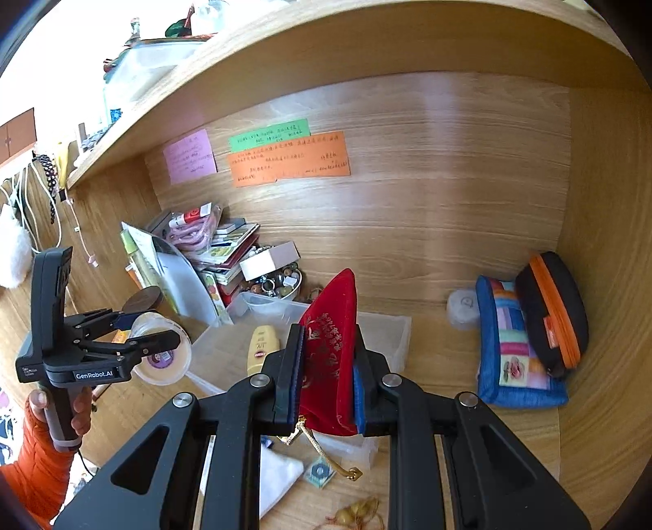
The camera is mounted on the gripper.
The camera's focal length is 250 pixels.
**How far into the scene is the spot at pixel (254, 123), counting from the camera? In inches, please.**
12.6

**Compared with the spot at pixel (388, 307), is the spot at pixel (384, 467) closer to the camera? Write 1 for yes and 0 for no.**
1

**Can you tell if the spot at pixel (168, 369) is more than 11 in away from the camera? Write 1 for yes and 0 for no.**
0

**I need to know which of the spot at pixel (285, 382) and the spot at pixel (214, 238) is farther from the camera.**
spot at pixel (214, 238)

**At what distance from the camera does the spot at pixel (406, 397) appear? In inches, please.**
2.6

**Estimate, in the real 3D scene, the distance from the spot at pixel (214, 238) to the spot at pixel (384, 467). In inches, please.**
16.4

